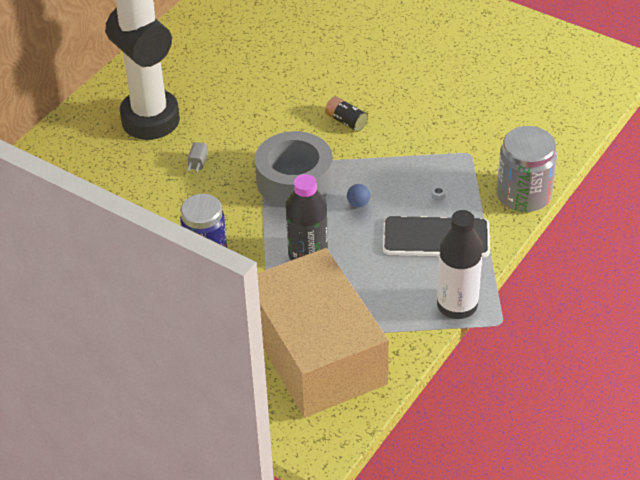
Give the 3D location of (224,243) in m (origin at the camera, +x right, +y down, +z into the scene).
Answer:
(-0.133, 0.005, 2.060)

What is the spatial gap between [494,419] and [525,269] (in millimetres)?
396

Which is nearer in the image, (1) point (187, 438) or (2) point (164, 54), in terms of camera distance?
(1) point (187, 438)

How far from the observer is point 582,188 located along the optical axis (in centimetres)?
323.5

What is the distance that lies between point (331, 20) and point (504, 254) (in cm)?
59.4

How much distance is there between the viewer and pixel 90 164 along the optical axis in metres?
2.251

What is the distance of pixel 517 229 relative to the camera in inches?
84.11

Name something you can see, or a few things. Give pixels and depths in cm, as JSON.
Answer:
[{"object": "battery", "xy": [346, 113], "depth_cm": 227.4}, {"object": "ball", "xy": [358, 195], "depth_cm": 214.8}]

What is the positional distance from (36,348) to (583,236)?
66.73 inches

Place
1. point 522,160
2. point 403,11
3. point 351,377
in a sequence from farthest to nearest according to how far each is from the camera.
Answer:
1. point 403,11
2. point 522,160
3. point 351,377

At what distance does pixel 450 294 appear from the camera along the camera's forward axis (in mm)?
1988

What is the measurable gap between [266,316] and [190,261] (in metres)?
0.539

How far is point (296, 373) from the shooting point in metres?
1.870

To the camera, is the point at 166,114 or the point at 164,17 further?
the point at 164,17

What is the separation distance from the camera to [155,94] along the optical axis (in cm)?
224.7

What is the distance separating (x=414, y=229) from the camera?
6.982ft

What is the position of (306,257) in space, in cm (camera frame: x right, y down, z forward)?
(-1.8, 2.3, 198.1)

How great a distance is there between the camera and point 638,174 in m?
3.261
